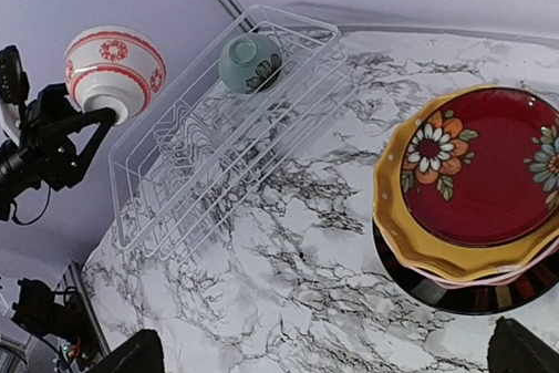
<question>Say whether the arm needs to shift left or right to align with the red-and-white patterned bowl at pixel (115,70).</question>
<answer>left</answer>
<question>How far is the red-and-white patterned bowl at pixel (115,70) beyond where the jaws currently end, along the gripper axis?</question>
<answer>25.1 cm</answer>
